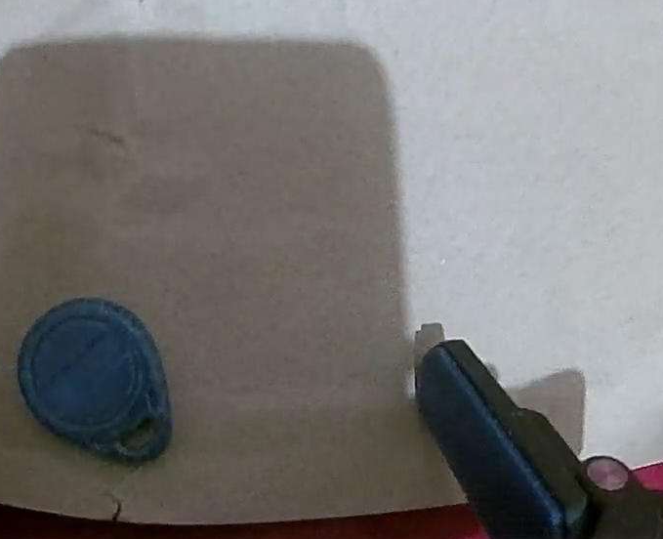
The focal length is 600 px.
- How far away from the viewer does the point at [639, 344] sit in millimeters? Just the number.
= 136
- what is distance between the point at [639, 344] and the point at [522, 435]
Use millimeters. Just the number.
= 66
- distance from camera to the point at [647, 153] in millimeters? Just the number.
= 144
